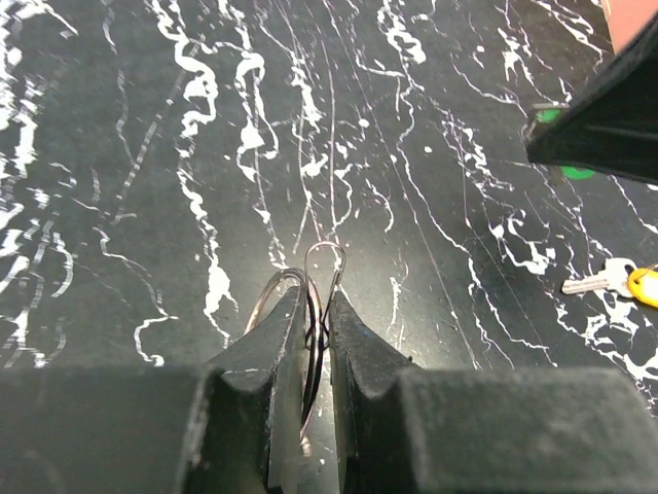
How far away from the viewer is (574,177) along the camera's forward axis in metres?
0.28

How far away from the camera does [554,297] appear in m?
0.23

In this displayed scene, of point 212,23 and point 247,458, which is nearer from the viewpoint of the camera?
point 247,458

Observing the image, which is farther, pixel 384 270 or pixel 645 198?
pixel 645 198

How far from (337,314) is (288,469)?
0.04 metres

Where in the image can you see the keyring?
[313, 376]

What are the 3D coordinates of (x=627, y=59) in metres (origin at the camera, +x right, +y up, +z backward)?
(0.121, 0.075, -0.158)

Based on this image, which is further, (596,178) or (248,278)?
(596,178)

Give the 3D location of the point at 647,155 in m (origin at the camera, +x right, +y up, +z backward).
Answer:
(0.141, 0.041, -0.172)

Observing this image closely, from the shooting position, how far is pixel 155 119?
275mm

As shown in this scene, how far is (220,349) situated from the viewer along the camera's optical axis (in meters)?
0.21

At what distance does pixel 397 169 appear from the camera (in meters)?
0.27

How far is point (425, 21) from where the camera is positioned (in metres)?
0.34

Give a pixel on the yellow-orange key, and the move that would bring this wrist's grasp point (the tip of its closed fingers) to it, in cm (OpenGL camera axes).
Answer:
[629, 283], offset (18.6, -0.1, -8.8)

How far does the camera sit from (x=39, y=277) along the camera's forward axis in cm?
21.9

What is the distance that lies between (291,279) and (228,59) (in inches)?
7.41

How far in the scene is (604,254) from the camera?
249 millimetres

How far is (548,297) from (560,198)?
2.99 inches
